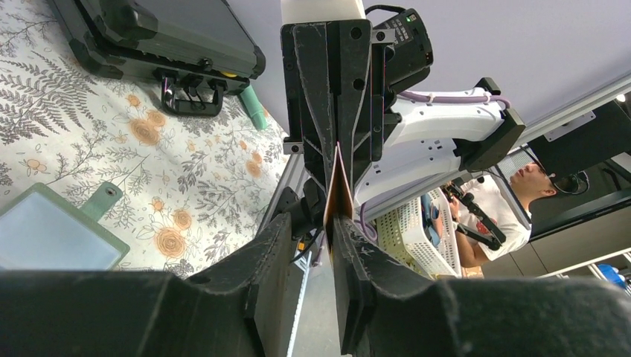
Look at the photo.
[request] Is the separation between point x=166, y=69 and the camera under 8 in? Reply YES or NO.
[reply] NO
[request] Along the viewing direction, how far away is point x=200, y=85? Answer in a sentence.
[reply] The z-distance from the camera to point x=200, y=85 is 22.8 in.
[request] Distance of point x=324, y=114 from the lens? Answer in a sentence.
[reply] Point x=324, y=114 is at a depth of 7.8 in.
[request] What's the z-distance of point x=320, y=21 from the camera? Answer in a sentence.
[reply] The z-distance from the camera to point x=320, y=21 is 8.5 in.
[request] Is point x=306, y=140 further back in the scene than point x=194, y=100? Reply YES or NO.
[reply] NO
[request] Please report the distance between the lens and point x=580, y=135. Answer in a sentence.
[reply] The camera sees point x=580, y=135 at a depth of 32.8 in.
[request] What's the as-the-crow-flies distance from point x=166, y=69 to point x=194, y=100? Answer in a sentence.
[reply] In the real scene, point x=166, y=69 and point x=194, y=100 are separated by 3.2 in, point to point.
